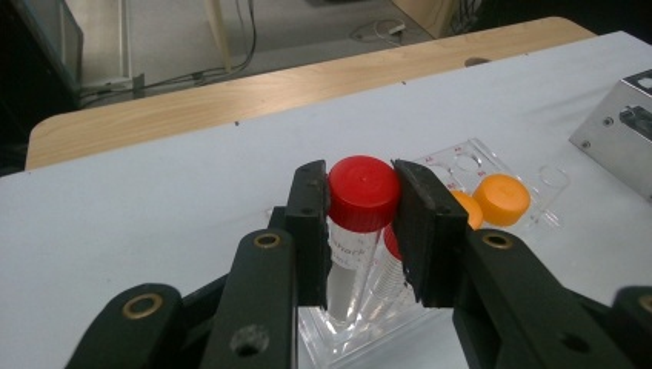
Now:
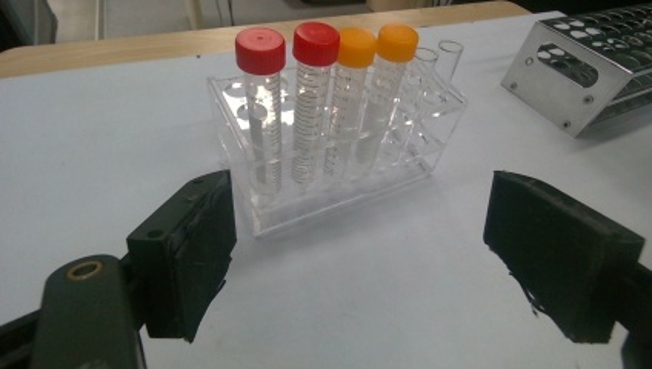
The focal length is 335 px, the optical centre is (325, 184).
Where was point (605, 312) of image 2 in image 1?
on the gripper
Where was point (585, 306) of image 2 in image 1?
on the gripper
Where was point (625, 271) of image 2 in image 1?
on the gripper
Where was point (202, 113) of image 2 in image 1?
[247, 201]
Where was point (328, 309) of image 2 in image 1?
out of view
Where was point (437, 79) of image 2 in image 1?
hidden
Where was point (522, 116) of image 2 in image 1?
[598, 184]
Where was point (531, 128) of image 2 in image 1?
[611, 201]
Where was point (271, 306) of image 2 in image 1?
out of view
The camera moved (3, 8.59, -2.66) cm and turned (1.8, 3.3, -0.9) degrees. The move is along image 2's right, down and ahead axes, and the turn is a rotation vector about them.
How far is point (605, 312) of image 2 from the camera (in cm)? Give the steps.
Match in image 1: it moves with the camera, so can't triangulate
Estimated depth ≈ 6.7 cm
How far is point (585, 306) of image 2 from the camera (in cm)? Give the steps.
Match in image 1: it moves with the camera, so can't triangulate
Estimated depth ≈ 6.7 cm
